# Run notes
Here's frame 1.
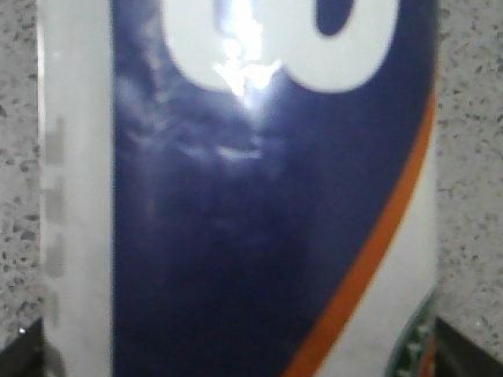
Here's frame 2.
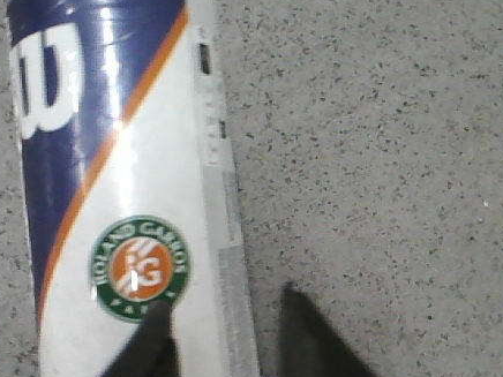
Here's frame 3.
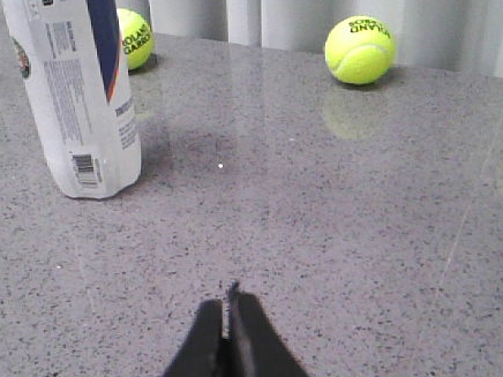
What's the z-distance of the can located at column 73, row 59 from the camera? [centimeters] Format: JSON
{"value_cm": 36.5}
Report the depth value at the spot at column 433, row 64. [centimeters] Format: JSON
{"value_cm": 64.2}
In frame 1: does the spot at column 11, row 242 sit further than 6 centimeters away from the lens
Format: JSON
{"value": true}
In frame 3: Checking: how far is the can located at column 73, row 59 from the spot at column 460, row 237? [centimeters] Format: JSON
{"value_cm": 28.2}
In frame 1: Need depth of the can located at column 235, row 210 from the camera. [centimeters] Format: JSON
{"value_cm": 7.4}
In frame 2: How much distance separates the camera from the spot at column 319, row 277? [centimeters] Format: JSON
{"value_cm": 26.4}
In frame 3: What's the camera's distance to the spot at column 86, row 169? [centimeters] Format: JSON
{"value_cm": 41.6}
